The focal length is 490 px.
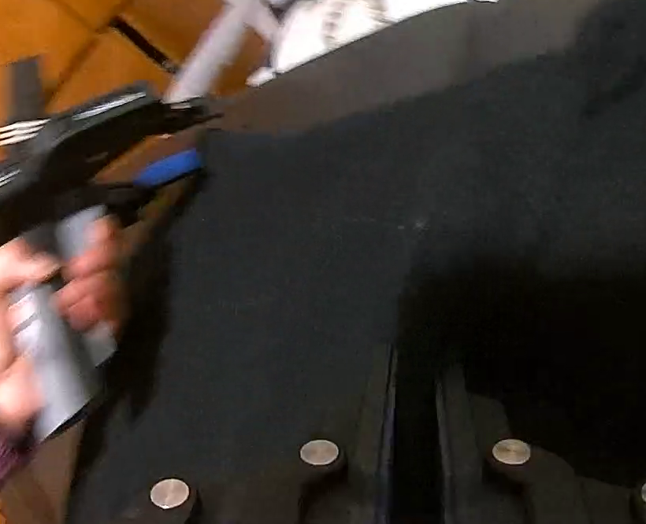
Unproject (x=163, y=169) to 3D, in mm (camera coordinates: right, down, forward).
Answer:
(-97, -53, 277)

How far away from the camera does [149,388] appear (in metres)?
0.211

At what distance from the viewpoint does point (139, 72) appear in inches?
44.84

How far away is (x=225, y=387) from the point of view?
0.179m

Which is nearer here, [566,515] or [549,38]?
[566,515]

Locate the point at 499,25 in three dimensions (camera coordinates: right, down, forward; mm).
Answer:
(79, -110, 195)

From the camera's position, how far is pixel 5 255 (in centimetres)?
19.2

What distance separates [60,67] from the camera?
98.1 centimetres

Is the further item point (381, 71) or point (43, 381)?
point (381, 71)

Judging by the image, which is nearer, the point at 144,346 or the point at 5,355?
the point at 5,355

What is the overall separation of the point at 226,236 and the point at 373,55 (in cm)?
12.8

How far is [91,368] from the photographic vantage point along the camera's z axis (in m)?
0.195

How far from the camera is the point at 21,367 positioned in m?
0.184

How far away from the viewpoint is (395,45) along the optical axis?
243 millimetres

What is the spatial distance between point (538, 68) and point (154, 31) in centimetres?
126.4

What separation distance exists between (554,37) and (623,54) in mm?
37

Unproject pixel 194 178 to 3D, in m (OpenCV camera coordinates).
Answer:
(-0.074, -0.046, 0.270)

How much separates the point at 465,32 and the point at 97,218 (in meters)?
0.202

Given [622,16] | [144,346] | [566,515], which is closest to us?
[566,515]

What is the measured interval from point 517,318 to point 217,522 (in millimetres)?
94

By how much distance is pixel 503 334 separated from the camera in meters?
0.126

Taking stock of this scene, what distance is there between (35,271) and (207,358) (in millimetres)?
90

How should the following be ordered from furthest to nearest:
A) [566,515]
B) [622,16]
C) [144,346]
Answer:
[144,346], [622,16], [566,515]
